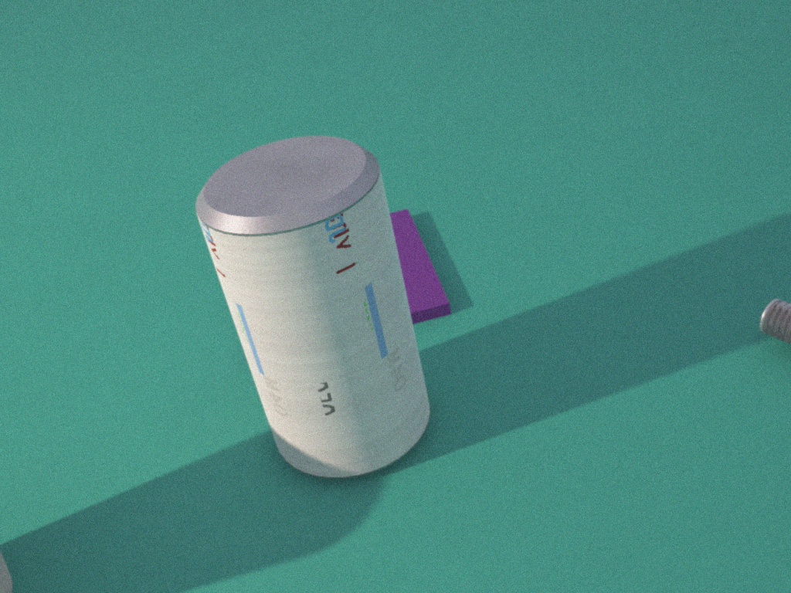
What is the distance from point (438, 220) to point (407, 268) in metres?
0.06

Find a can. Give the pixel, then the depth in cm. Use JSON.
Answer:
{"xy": [319, 302], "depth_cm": 31.6}

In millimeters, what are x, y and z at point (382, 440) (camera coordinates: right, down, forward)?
(-5, 56, 357)

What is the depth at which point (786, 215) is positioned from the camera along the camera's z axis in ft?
1.52

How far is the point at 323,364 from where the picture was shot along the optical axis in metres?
0.33

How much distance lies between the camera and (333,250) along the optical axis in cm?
30.8

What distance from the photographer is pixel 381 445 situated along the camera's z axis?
0.36 m

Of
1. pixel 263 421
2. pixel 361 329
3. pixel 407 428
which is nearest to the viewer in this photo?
pixel 361 329

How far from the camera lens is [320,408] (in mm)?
343

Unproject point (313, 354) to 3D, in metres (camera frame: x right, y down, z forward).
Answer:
(-0.029, 0.021, 0.328)

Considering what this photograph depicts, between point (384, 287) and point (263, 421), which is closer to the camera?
point (384, 287)

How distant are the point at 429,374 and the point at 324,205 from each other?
13.3cm

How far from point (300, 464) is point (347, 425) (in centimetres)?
3.3

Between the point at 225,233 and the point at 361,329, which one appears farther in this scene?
the point at 361,329

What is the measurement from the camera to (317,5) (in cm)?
89.5

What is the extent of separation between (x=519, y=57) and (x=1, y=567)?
510mm

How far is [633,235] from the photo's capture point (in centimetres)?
47.4

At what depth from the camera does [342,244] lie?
1.013ft
